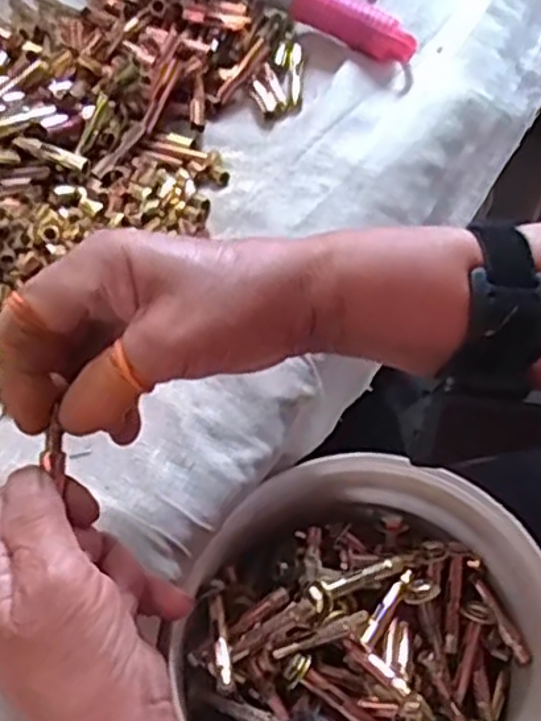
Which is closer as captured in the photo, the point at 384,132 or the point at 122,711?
the point at 122,711

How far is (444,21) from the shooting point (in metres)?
0.558

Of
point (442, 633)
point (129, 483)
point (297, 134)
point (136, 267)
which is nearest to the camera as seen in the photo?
point (136, 267)

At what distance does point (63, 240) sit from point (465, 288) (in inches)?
9.32

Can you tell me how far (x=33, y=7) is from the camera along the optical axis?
59.1 centimetres

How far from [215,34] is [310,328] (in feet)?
1.000

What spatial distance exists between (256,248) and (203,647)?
0.235 meters

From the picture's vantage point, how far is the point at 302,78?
535 millimetres

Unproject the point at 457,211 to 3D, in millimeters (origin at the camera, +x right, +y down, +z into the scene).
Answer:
(126, -99, 537)

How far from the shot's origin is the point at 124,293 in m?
0.302

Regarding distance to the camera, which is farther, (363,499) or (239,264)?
(363,499)

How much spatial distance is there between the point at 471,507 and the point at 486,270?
0.605 feet

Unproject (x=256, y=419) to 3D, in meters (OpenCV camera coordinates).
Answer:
(-0.007, 0.032, 0.421)

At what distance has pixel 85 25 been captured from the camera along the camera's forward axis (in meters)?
0.532

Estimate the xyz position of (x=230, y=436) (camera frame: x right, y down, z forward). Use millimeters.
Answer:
(-21, 40, 413)

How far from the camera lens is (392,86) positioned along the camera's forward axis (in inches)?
21.15

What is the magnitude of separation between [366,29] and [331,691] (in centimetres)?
41.4

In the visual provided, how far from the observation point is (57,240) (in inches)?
17.65

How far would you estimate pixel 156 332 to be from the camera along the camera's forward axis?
291mm

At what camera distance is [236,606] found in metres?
0.443

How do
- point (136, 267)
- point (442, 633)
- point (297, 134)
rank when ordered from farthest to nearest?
point (297, 134) > point (442, 633) > point (136, 267)

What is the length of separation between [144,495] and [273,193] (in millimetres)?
204

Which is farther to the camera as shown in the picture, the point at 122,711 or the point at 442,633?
the point at 442,633
